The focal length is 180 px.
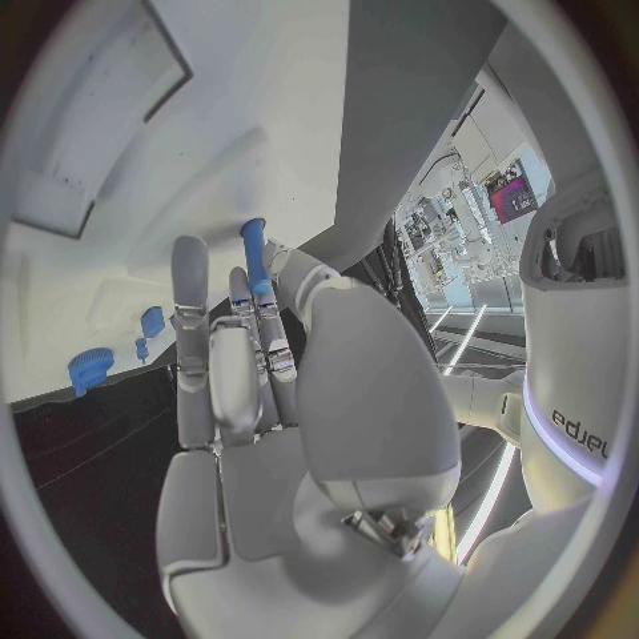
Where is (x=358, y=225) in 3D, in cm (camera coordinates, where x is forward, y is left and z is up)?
(28.9, -7.8, 12.9)

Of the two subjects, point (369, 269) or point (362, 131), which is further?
point (369, 269)

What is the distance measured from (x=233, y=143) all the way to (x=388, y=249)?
2.237 feet

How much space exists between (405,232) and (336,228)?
3.46m

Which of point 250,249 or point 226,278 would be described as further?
point 226,278

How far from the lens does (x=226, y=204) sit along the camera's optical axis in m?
0.10

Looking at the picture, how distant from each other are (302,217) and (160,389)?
0.90 m

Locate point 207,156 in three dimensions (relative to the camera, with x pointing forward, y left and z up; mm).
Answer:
(63, 50, 62)

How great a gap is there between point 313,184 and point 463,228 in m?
3.30

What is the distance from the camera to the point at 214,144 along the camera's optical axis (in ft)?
0.20

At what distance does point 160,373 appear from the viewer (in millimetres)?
647

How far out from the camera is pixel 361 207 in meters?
0.23

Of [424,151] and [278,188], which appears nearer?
[278,188]

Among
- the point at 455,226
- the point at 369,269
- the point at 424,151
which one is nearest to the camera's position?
the point at 424,151

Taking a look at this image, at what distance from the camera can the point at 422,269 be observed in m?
3.45

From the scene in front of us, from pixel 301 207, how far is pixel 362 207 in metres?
0.12

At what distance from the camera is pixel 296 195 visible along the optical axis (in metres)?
0.13

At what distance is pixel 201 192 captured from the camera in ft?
0.25

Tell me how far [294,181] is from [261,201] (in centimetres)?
2.7

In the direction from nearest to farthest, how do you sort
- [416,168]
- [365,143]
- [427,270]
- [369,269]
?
[365,143] < [416,168] < [369,269] < [427,270]

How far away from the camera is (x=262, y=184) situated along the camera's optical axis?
0.10 metres

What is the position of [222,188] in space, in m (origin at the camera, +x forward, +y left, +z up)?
(0.085, 0.052, 0.060)

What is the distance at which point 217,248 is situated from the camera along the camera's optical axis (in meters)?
0.13
